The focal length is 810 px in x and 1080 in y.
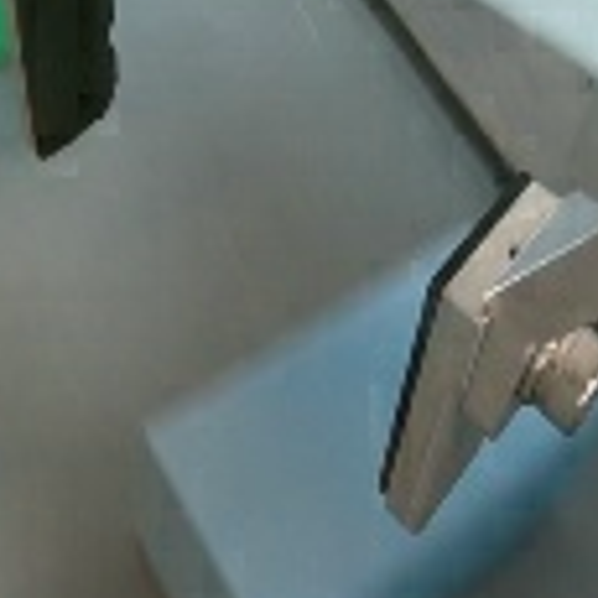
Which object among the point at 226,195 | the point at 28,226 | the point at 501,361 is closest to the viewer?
the point at 501,361

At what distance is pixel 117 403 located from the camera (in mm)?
209

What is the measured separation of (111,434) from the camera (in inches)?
8.00

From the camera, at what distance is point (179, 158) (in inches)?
10.41

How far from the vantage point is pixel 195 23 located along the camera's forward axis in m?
0.306

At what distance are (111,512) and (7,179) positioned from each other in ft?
0.316

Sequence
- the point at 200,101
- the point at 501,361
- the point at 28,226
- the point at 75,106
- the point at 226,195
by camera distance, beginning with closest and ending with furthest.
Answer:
the point at 501,361
the point at 75,106
the point at 28,226
the point at 226,195
the point at 200,101

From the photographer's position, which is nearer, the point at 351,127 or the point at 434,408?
the point at 434,408

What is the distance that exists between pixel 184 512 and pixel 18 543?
48mm

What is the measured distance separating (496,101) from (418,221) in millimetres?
45

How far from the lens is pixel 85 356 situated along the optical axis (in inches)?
8.45

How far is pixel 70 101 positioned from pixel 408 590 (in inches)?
3.98

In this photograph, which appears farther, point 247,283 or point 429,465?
point 247,283

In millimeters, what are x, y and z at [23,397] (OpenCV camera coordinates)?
(-71, 19, 203)

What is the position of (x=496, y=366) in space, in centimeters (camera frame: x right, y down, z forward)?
(2.6, 0.7, 11.3)

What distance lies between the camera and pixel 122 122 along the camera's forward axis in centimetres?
26.9

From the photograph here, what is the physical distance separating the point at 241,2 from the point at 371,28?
50 mm

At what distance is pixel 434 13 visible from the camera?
30.9cm

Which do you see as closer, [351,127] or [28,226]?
[28,226]

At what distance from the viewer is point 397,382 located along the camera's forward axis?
0.190m

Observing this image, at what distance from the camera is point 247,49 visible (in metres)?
0.303

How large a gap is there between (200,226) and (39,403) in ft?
0.228

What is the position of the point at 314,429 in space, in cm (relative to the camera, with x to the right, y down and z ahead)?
(0.3, 2.1, 17.8)
